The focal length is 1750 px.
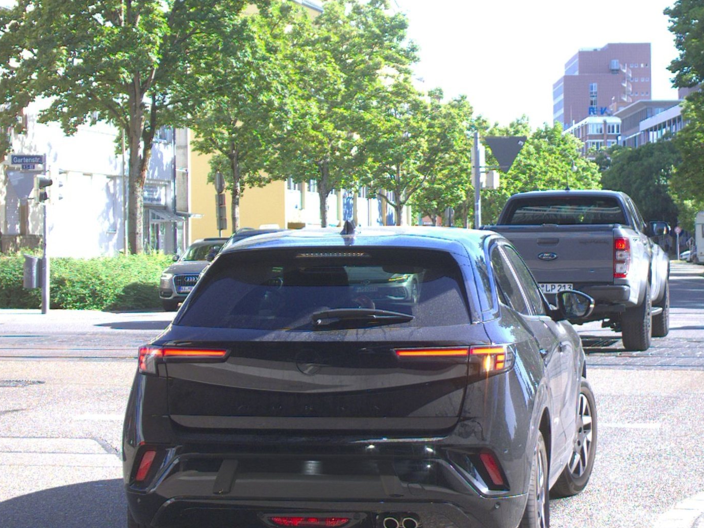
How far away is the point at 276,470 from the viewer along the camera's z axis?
679 centimetres

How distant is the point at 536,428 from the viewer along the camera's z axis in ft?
22.9

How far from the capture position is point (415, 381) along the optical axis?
678 centimetres

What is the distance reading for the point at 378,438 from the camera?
6.83 m

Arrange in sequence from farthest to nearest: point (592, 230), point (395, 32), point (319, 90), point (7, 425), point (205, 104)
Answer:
point (395, 32) > point (319, 90) > point (205, 104) > point (592, 230) > point (7, 425)

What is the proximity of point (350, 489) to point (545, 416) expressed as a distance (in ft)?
2.67

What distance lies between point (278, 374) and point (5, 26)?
1574 inches

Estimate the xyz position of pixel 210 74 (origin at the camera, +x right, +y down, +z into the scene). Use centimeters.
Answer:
(-393, -524, 4853)

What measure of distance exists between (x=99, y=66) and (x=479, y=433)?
36515mm

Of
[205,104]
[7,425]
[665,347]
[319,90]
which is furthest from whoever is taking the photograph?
[319,90]

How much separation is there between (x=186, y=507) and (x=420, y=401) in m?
1.01

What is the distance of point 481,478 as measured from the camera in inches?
265

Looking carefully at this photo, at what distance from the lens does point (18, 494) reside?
10.3 meters

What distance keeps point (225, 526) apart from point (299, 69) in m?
43.7

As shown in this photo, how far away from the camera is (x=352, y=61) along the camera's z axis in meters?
66.5

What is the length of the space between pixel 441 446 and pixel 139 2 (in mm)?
41085

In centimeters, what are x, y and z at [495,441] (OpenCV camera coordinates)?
(55, 67, 669)

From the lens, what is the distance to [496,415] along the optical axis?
22.0 ft

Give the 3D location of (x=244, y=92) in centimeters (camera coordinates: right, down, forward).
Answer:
(-309, -491, 5031)

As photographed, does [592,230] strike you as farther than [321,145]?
No

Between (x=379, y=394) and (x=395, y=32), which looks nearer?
(x=379, y=394)

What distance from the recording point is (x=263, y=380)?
6849mm

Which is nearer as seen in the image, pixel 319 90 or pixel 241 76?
pixel 241 76
